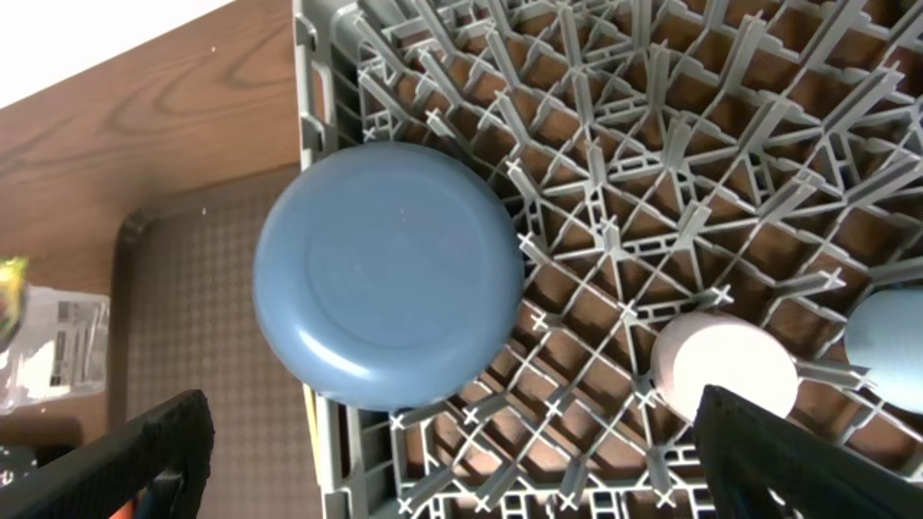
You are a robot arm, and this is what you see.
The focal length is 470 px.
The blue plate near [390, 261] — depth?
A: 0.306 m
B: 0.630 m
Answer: A
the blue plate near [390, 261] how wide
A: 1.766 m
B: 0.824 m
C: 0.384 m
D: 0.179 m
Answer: D
